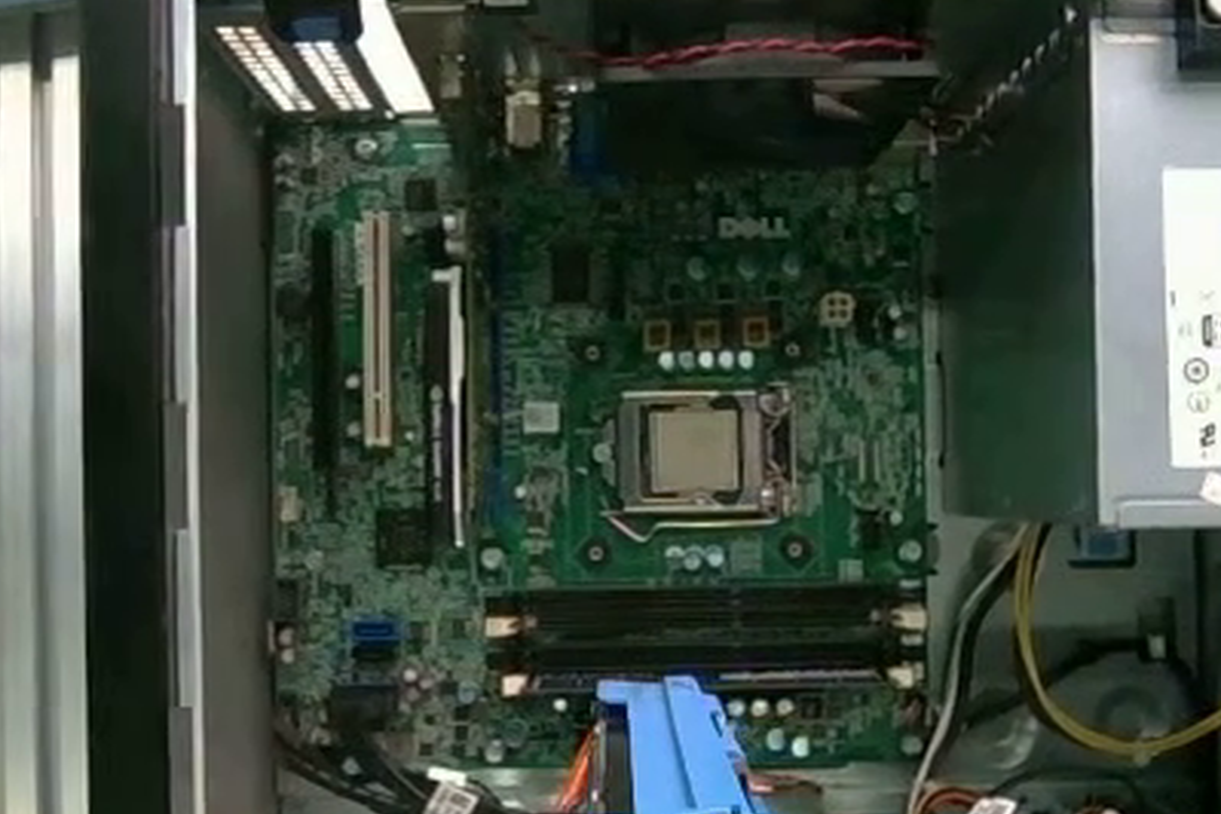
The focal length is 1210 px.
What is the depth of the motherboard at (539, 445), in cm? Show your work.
True size ≈ 24.5 cm
Opposite edges: (276, 445), (931, 445)
Size in the image = 931 - 276 = 655 px
Distance = focal length * true size / size in the image = 1210 * 24.5 / 655 = 45.3 cm
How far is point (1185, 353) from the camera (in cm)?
31.4
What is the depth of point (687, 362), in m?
0.447
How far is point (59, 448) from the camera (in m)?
0.468
